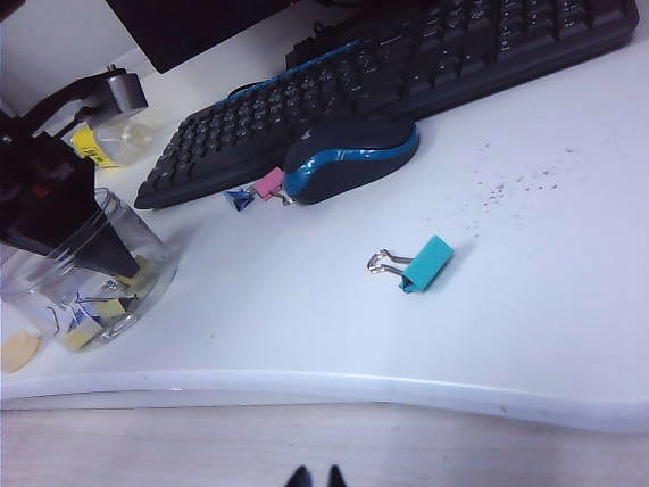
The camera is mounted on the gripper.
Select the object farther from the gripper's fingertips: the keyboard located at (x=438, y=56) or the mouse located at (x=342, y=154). keyboard
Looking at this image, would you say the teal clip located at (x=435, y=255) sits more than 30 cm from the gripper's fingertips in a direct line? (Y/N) N
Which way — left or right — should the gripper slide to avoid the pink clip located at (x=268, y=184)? right
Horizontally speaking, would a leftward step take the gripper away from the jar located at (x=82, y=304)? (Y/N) N
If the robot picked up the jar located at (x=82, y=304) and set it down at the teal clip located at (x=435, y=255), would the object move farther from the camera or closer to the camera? closer
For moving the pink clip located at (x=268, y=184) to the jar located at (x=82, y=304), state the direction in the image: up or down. down
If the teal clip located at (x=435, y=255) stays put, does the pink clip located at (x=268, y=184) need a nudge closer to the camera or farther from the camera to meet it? closer
